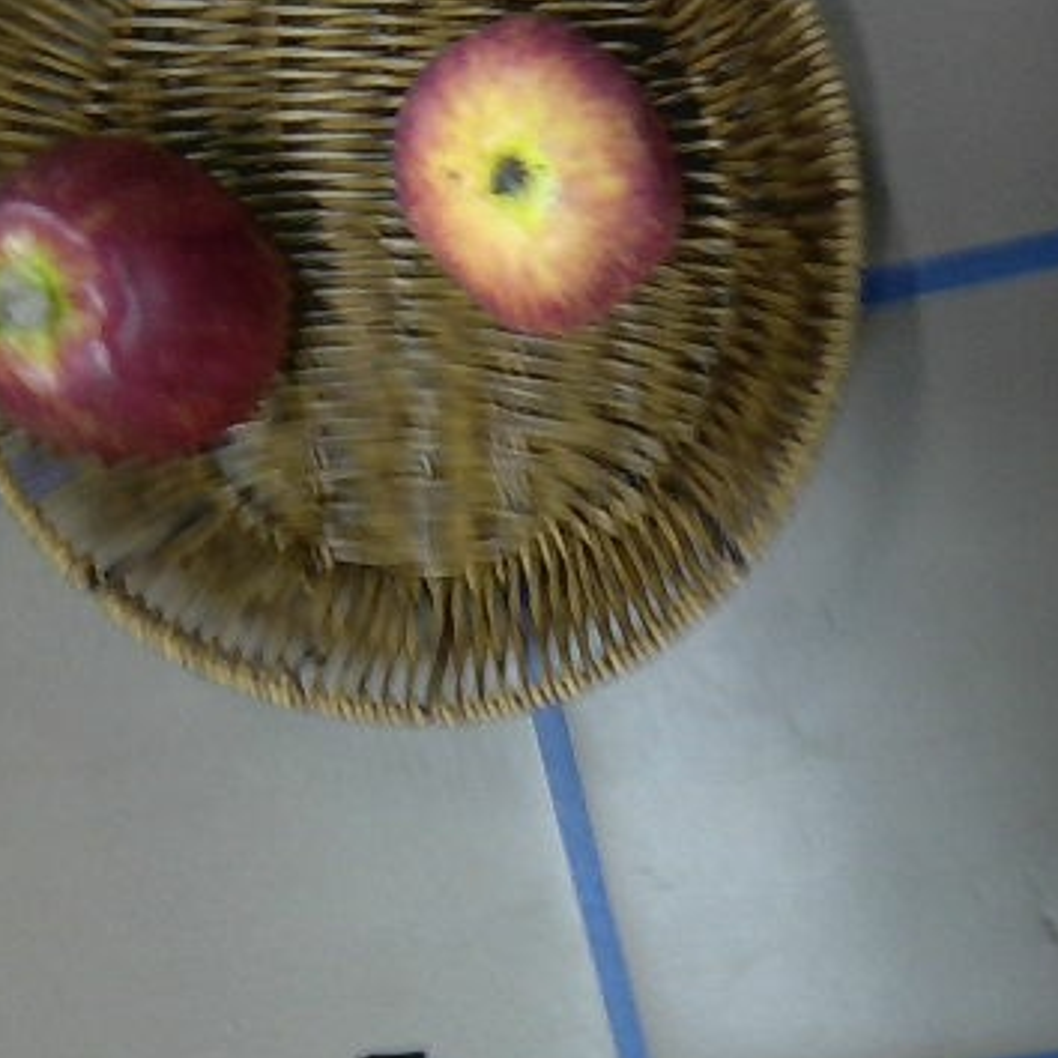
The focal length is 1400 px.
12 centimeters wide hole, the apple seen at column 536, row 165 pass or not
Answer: yes
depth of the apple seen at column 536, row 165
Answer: The apple seen at column 536, row 165 sits about 0.325 meters away.
